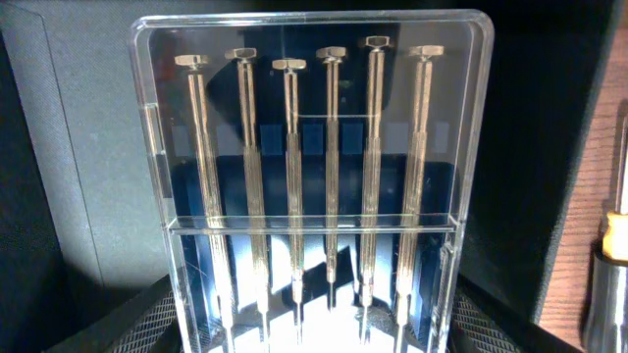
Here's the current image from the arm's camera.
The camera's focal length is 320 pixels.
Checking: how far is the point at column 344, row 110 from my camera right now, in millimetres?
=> 77
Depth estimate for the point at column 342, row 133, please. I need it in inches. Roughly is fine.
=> 3
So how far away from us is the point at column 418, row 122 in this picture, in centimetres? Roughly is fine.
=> 8
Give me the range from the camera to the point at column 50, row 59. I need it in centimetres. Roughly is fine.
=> 14
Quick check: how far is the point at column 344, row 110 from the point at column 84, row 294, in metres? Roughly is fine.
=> 0.18
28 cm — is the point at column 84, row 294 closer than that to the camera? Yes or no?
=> yes
